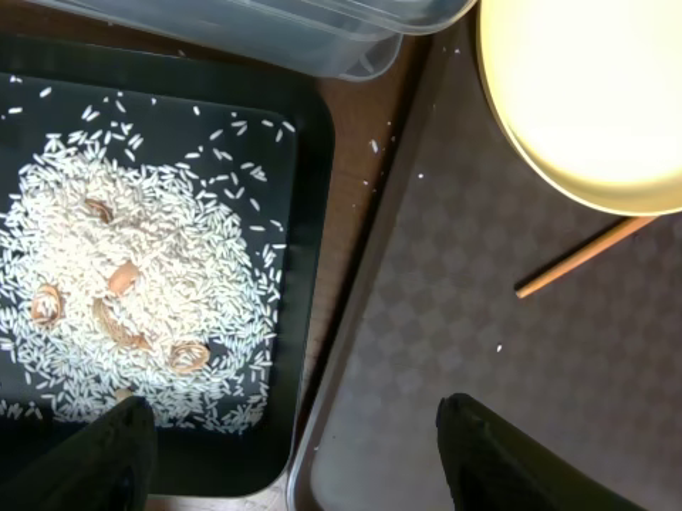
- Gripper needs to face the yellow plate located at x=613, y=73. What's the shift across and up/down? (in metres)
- Right by 0.164 m / up by 0.054 m
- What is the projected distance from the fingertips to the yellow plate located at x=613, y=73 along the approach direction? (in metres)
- 0.181 m
